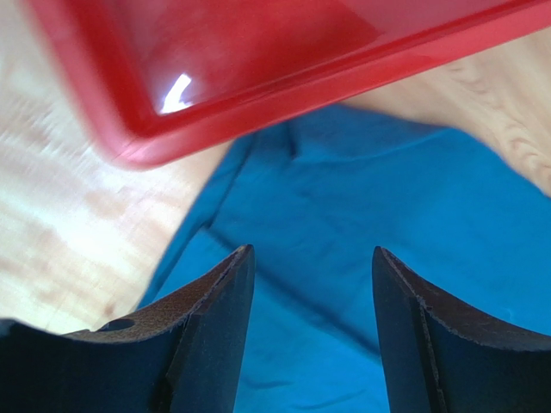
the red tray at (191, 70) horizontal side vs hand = left
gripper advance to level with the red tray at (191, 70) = 128mm
